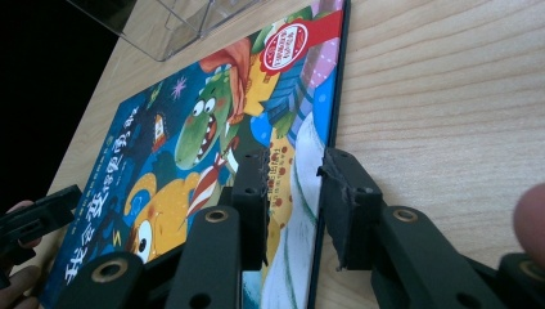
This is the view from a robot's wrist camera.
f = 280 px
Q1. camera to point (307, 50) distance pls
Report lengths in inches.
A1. ~6.2 in

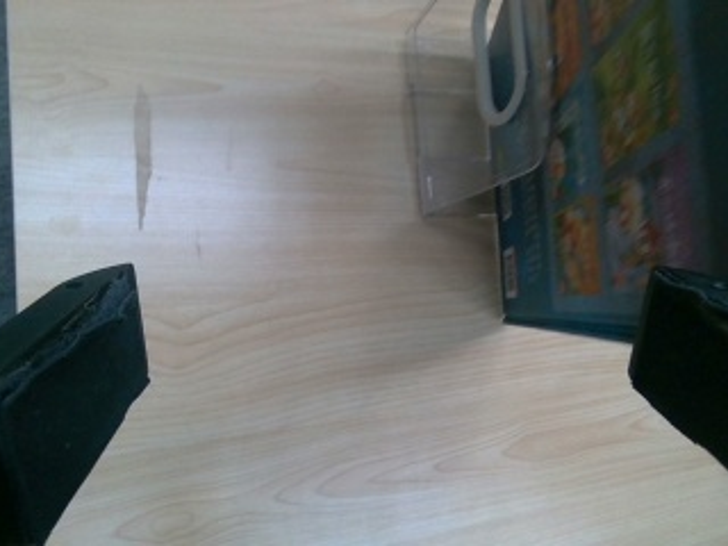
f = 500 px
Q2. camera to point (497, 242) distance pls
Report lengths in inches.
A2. ~15.6 in

